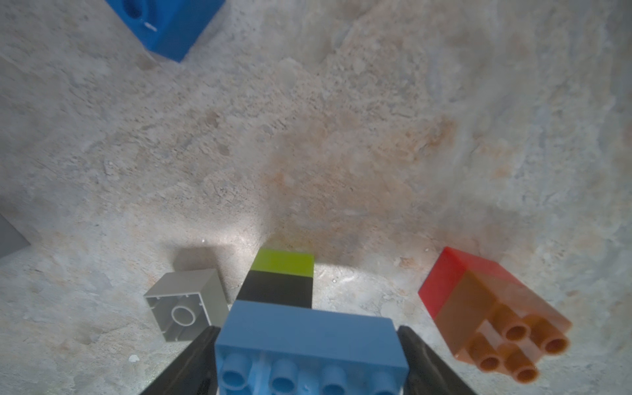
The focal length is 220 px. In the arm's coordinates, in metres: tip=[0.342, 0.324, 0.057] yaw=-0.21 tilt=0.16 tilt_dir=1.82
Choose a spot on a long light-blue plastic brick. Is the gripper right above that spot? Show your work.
Long light-blue plastic brick: pixel (307, 328)
Going straight down, the gripper lands at: (312, 276)
Error right in the picture ≈ 0.001 m
Error up in the picture ≈ 0.019 m, ignoring height (the point only appears below the landing spot because of the viewpoint)
Picture right, in the arm's axes = (cos(yaw), sin(yaw)) = (cos(-0.21), sin(-0.21)) = (0.978, -0.208)
Picture up, in the arm's axes = (-sin(yaw), cos(yaw)) = (0.208, 0.978)
Move = error right × picture right + error up × picture up = 0.001 × (0.978, -0.208) + 0.019 × (0.208, 0.978) = (0.005, 0.018) m
Target = tip + move = (0.342, 0.324) + (0.005, 0.018) = (0.347, 0.342) m
Distance to move = √(0.005² + 0.018²) = 0.019 m
Lined up (within 0.02 m)? 0.019 < 0.02, so yes
